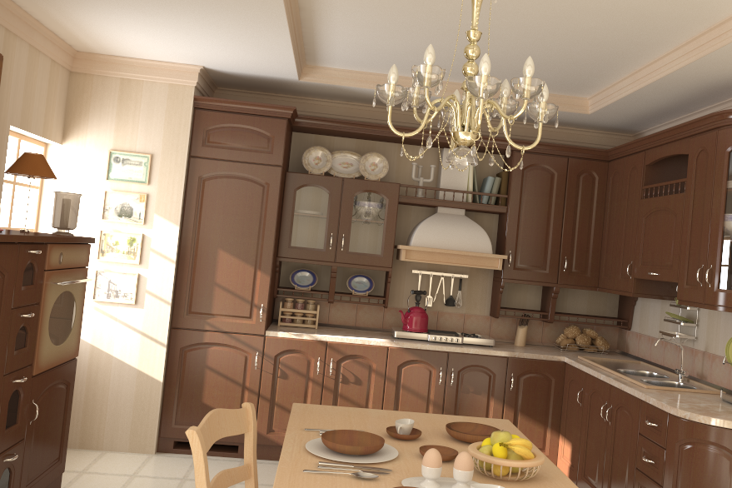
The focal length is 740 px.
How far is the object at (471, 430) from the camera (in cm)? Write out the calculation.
Edge pixels: (446, 424), (496, 430)
Real span ≈ 18.4 cm
Span in pixels = sqrt((496 - 446)^2 + (430 - 424)^2) = 50 px
Distance = focal length * real span / span in pixels = 740 * 18.4 / 50 = 272.3 cm
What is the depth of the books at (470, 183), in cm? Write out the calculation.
Edge pixels: (471, 165), (470, 202)
Real span ≈ 27.0 cm
Span in pixels = sqrt((471 - 470)^2 + (202 - 165)^2) = 37 px
Distance = focal length * real span / span in pixels = 740 * 27.0 / 37 = 540.0 cm
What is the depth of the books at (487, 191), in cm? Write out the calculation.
Edge pixels: (490, 175), (482, 203)
Real span ≈ 21.1 cm
Span in pixels = sqrt((490 - 482)^2 + (203 - 175)^2) = 29 px
Distance = focal length * real span / span in pixels = 740 * 21.1 / 29 = 538.4 cm
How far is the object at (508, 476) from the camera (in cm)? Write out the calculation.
Edge pixels: (484, 473), (522, 470)
Real span ≈ 11.7 cm
Span in pixels = sqrt((522 - 484)^2 + (473 - 470)^2) = 38 px
Distance = focal length * real span / span in pixels = 740 * 11.7 / 38 = 227.8 cm
